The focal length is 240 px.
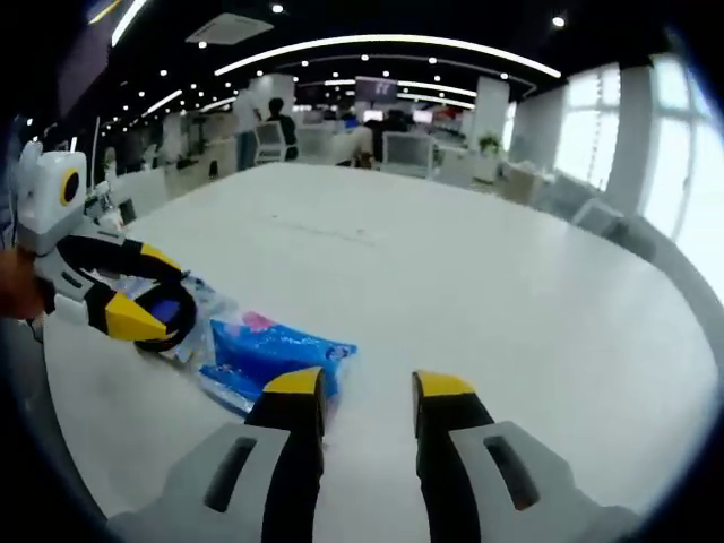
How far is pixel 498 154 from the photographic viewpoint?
2554 mm

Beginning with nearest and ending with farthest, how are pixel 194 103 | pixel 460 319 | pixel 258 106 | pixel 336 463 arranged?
pixel 336 463
pixel 460 319
pixel 258 106
pixel 194 103

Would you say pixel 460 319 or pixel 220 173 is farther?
pixel 220 173

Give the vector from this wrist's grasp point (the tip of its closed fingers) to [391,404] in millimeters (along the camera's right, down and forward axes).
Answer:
(11, 64, 57)

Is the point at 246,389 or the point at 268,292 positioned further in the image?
the point at 268,292

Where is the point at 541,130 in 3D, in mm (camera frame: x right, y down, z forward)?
(3347, -2623, 3133)

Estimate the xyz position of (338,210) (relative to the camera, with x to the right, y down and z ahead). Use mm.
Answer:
(-65, -129, 540)

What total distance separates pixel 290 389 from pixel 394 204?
22.66 inches

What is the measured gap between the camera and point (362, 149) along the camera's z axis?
7.805 feet

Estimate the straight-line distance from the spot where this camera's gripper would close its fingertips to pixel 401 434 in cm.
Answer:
8.9

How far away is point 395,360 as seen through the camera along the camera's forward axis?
22.5cm

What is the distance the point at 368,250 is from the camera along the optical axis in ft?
1.307

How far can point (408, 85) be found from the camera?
4188 mm

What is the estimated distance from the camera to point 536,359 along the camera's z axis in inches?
8.65

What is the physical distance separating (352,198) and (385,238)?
0.237 m

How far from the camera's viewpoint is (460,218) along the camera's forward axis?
1.859 feet

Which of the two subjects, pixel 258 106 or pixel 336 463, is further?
pixel 258 106

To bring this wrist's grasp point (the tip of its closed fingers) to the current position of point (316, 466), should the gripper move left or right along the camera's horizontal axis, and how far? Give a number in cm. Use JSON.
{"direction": "left", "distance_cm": 2.6}

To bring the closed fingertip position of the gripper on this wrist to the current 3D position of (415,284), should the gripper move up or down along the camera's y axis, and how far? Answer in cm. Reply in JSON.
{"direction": "up", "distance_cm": 3.1}

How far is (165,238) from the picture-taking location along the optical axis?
0.395m

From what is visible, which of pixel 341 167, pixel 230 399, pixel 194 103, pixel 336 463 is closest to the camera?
pixel 336 463

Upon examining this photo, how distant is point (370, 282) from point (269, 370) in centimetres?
18.7

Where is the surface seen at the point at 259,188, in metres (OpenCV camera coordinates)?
(-0.343, -0.252, 0.686)

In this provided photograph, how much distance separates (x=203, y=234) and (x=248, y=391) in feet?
1.256

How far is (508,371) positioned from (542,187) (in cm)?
296.0

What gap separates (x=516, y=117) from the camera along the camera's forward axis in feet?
13.181
